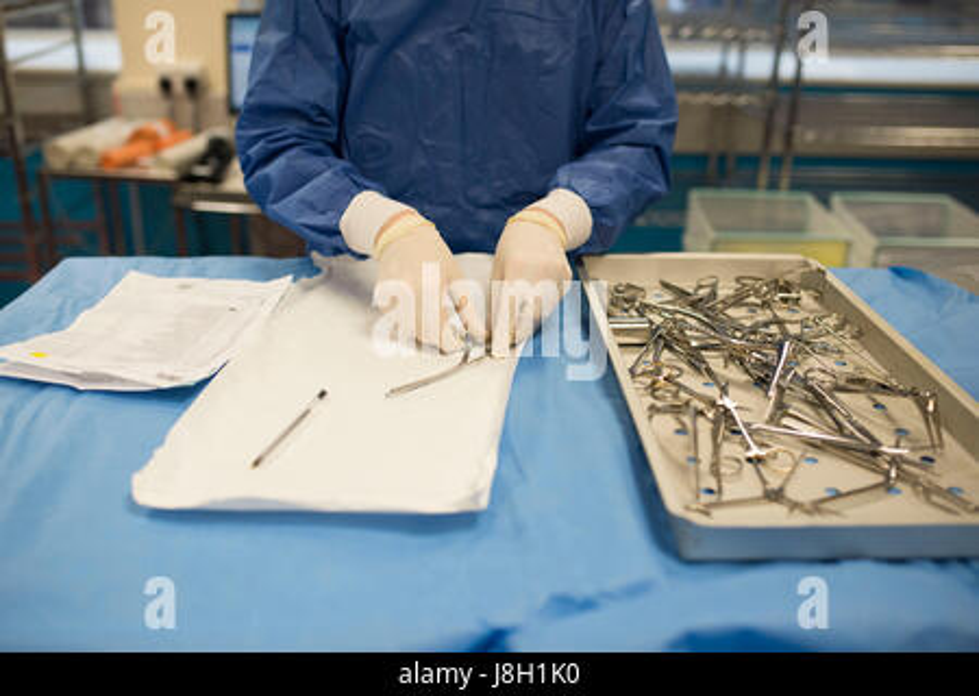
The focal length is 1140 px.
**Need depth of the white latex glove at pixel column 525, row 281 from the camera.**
Depth: 144.7cm.

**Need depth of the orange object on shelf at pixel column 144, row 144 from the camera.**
Depth: 280.3cm.

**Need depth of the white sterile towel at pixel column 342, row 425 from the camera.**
Depth: 122.5cm.

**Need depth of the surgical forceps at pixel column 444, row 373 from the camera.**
Depth: 132.9cm.

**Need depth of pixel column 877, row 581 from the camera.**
Depth: 106.3cm.

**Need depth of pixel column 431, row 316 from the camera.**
Depth: 139.6cm.

